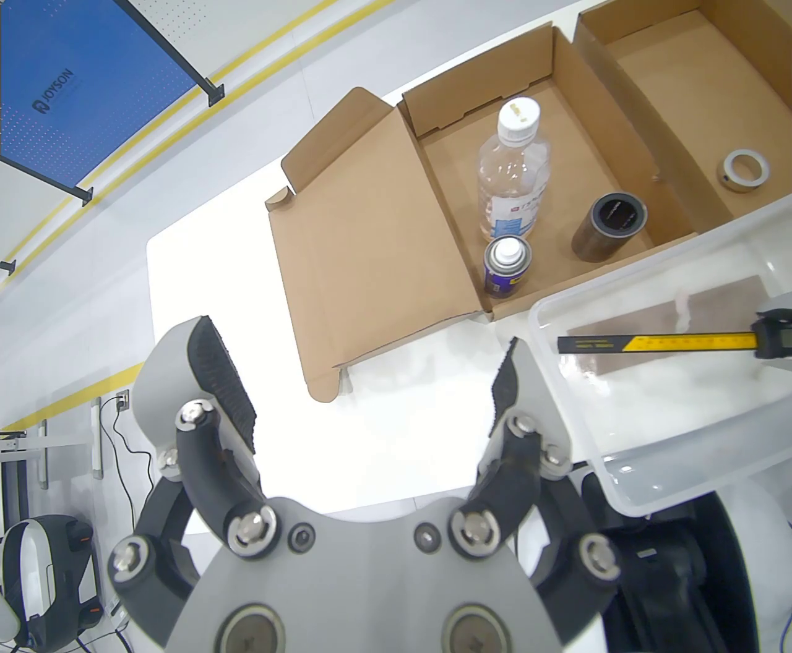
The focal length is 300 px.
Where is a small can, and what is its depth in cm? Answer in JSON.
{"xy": [507, 257], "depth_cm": 27.9}
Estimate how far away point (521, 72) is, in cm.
37.7
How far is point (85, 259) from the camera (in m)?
2.105
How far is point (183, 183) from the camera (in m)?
1.848
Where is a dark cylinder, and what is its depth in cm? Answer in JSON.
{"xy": [617, 216], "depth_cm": 29.6}
